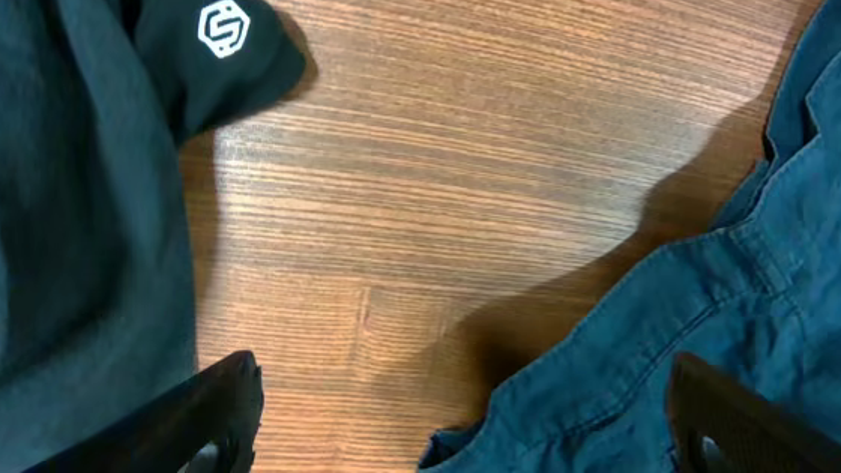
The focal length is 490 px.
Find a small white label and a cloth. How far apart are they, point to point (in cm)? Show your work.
Small white label: at (224, 21), depth ~ 16.5 cm
Cloth: at (799, 295), depth ~ 24.4 cm
Difference across the image ~ 27.3 cm
Depth difference = 24.4 - 16.5 = 7.9 cm
Straight-line distance = sqrt(difference across the image**2 + depth difference**2) = sqrt(27.3**2 + 7.9**2) = 28.4 cm
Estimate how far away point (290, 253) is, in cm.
20.0
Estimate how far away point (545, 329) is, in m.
0.23
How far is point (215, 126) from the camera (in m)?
0.19
